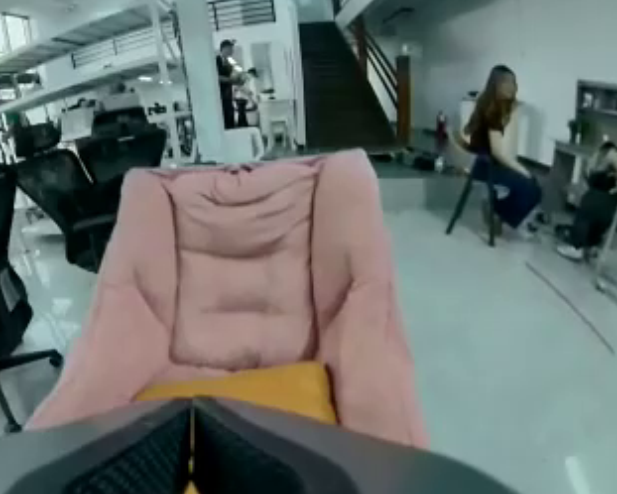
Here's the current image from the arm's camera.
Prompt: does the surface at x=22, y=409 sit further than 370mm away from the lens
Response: Yes.

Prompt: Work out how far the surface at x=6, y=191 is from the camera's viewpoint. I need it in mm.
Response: Around 662mm.

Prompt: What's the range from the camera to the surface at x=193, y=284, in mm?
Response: Around 680mm.

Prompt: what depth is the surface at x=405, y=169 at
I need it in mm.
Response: Around 3080mm.

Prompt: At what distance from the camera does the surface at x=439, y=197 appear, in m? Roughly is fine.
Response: Around 2.91m.

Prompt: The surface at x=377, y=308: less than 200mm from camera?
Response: No.

